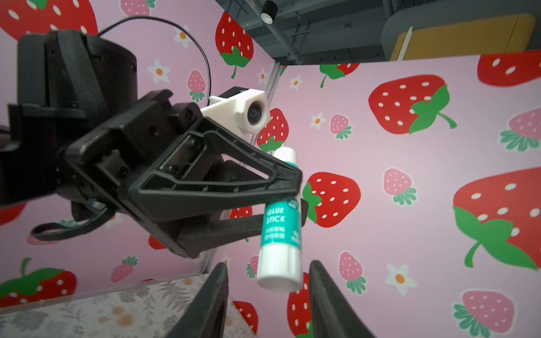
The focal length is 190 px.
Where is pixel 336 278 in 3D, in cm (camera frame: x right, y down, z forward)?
(19.9, 30.3, 54.5)

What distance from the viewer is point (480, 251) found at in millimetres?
382

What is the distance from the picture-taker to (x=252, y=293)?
716 millimetres

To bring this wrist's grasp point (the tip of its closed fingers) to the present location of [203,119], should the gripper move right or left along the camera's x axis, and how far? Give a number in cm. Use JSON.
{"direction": "left", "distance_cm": 4.8}

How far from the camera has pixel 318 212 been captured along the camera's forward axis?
0.62m

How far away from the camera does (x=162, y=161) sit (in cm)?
11.0

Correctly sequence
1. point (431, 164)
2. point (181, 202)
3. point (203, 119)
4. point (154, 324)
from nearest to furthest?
point (181, 202) < point (203, 119) < point (431, 164) < point (154, 324)

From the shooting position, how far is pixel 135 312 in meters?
0.57

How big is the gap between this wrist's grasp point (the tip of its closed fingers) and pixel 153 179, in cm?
7.7

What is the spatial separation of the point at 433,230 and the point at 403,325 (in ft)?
0.70

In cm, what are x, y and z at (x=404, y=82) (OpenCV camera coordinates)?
(39.9, -22.6, 54.9)

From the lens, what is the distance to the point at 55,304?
50.8 cm

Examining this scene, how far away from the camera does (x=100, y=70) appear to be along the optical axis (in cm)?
14.1

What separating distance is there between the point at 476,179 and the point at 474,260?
0.16 metres

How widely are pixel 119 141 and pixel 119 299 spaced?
0.73 m

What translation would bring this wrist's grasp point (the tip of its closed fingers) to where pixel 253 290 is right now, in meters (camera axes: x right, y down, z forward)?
(-0.053, 0.390, 0.622)

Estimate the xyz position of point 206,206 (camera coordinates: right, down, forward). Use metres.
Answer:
(-0.033, 0.021, 0.104)

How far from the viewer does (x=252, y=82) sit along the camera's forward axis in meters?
0.83

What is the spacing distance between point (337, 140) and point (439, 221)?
326mm

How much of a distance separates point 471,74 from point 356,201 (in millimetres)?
394

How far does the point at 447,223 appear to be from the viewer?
1.387 ft

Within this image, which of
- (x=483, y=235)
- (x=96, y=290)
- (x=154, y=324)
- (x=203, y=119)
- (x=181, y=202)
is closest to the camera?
(x=181, y=202)

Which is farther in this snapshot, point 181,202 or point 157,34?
point 157,34

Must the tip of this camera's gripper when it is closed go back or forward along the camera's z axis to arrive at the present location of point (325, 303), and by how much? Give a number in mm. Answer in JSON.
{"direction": "back", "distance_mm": 24}

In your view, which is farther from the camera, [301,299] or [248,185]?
[301,299]

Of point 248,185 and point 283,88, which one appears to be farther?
point 283,88

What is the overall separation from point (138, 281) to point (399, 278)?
85.8 centimetres
